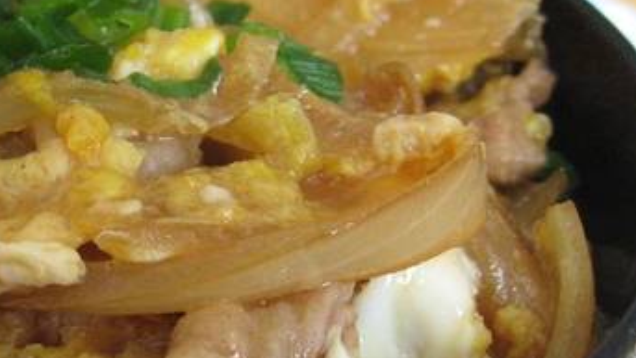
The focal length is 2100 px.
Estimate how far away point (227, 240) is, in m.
0.231
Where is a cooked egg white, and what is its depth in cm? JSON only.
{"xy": [425, 340], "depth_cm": 23.7}
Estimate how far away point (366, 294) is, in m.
0.235
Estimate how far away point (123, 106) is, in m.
0.243
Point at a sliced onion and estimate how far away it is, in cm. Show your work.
Pixel: (290, 253)
Endpoints: (4, 301), (483, 204)
Size in pixels = sqrt((483 - 4)^2 + (301 - 204)^2) = 489 px
True size ≈ 5.4 cm
Depth = focal length * true size / size in pixels = 2100 * 5.4 / 489 = 23.2 cm
